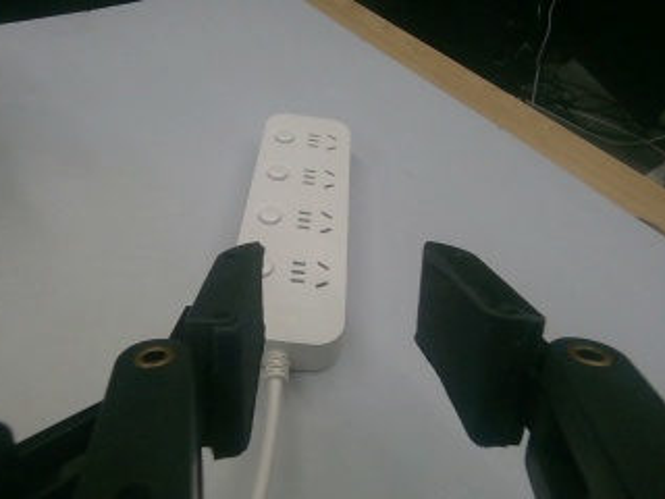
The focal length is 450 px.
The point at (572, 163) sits 17.7 inches from the camera.
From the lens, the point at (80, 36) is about 18.1 inches away.
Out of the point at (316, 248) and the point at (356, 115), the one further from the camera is the point at (356, 115).
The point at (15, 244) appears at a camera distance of 11.1 inches.
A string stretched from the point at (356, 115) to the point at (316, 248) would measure 8.1 inches.
